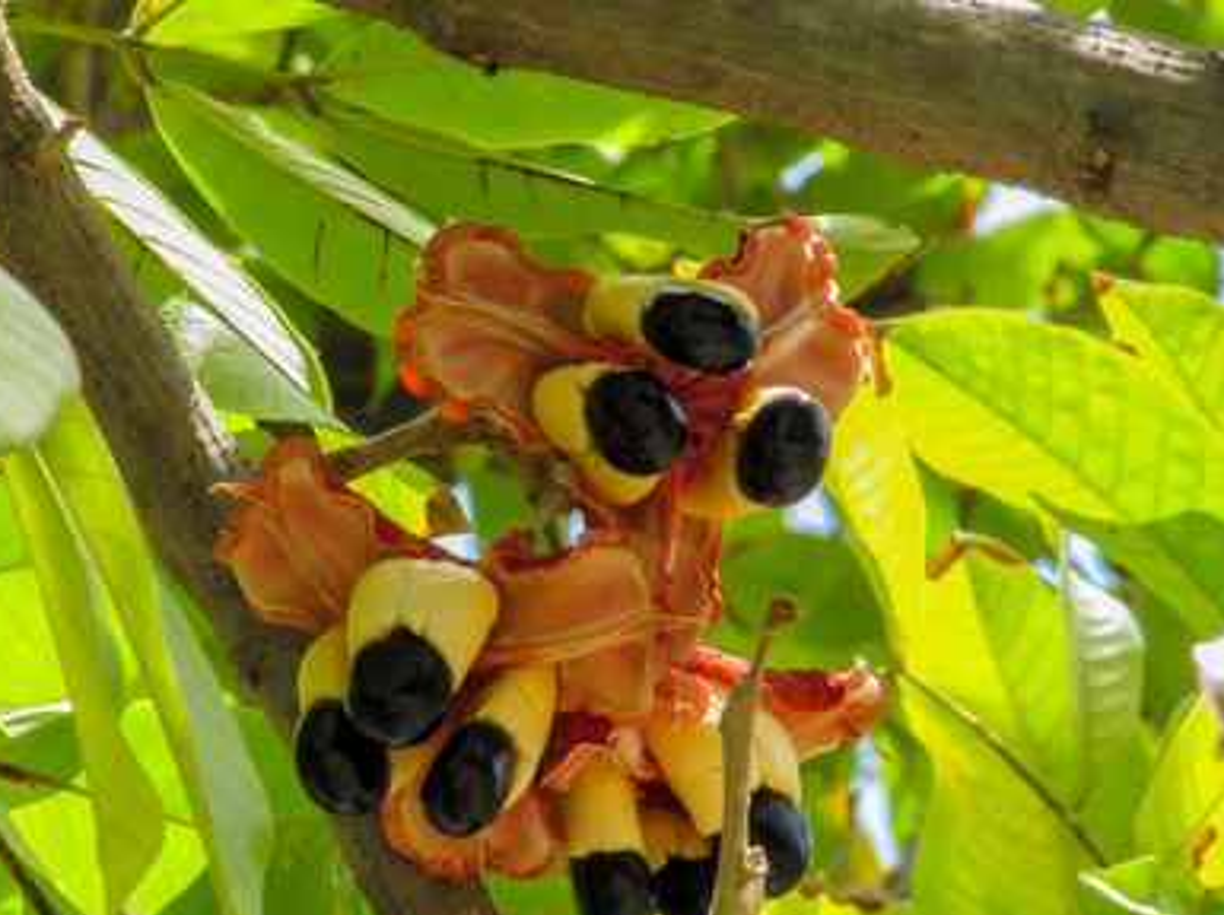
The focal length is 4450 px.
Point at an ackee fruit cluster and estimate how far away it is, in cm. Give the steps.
Location: (592, 617)
Opposite edges: (478, 872), (758, 223)
Size in the image = sqrt((758 - 478)^2 + (872 - 223)^2) = 707 px
Real size: about 15.5 cm
Distance = focal length * real size / size in the image = 4450 * 15.5 / 707 = 97.6 cm
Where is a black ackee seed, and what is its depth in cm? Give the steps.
Location: (398, 687)
Opposite edges: (386, 745), (408, 630)
Size in the image = sqrt((408 - 386)^2 + (745 - 630)^2) = 117 px
Real size: about 2.5 cm
Distance = focal length * real size / size in the image = 4450 * 2.5 / 117 = 95.1 cm
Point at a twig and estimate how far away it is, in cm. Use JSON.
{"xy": [1060, 814], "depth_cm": 135.4}
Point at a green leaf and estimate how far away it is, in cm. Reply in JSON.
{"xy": [176, 691], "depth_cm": 83.8}
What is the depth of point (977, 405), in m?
1.272
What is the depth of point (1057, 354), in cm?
126.7
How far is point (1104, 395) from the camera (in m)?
1.265
